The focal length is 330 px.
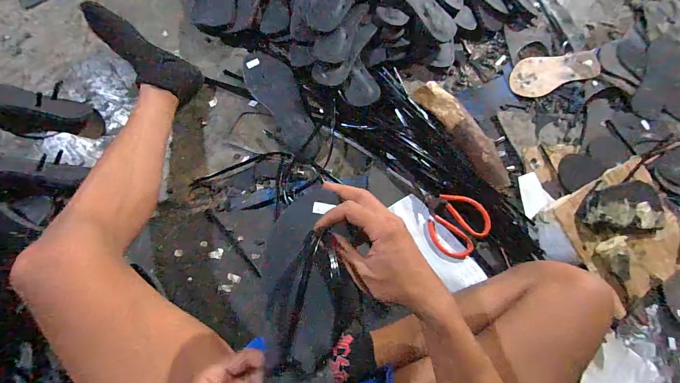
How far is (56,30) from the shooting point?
0.629 meters

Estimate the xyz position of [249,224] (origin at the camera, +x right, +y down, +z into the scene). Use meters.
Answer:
(-0.168, 0.061, 0.607)

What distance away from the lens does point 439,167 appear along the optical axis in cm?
62.8

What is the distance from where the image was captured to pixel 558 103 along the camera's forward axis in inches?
28.21

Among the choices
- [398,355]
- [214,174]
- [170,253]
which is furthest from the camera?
[214,174]

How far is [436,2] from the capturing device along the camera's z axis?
26.83 inches

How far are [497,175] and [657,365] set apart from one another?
0.434m

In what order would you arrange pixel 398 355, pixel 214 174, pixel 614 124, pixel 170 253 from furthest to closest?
pixel 614 124, pixel 214 174, pixel 170 253, pixel 398 355

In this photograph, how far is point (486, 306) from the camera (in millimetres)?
417

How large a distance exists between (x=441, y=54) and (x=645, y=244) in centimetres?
50.8

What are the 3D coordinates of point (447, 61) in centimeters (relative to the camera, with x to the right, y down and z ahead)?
(23.2, -28.0, 70.4)

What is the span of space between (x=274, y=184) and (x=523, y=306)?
17.51 inches

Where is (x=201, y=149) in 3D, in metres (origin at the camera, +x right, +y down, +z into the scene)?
(-0.267, -0.080, 0.630)

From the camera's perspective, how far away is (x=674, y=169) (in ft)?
2.464

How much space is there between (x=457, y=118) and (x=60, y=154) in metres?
0.726

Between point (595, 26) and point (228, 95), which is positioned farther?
point (595, 26)

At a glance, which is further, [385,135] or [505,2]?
[505,2]

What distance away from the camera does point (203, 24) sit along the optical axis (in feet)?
2.167

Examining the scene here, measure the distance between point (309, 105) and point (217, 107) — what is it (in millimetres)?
183

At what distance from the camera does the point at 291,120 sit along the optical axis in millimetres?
647

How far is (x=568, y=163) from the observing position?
2.310ft

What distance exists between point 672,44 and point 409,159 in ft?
2.273

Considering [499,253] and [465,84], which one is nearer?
[499,253]
